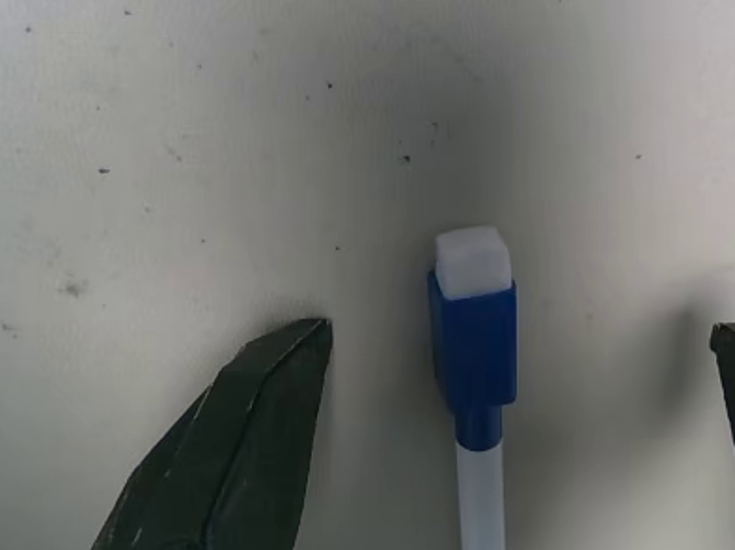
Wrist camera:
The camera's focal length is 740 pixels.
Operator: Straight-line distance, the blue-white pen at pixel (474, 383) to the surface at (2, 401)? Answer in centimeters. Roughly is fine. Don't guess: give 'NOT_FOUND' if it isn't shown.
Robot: Approx. 8 centimetres.
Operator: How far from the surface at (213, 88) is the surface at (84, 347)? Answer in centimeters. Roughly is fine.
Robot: Approx. 5 centimetres.
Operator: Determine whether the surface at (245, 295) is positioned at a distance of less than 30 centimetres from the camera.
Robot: Yes.
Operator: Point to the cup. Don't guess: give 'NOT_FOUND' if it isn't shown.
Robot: NOT_FOUND
